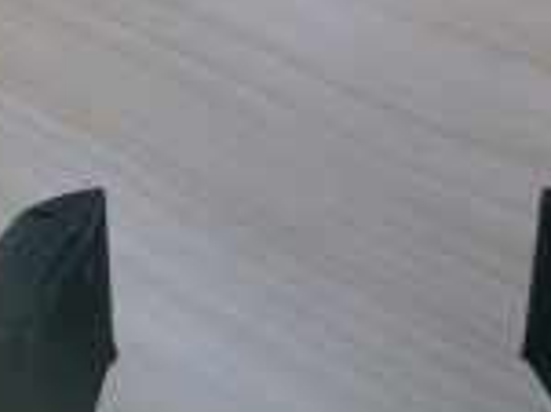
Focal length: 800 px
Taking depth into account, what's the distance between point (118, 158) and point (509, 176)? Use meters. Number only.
0.104
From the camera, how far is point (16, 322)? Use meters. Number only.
0.070
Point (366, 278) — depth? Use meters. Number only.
0.192
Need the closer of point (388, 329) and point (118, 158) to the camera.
point (388, 329)
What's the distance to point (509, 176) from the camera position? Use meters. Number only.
0.207
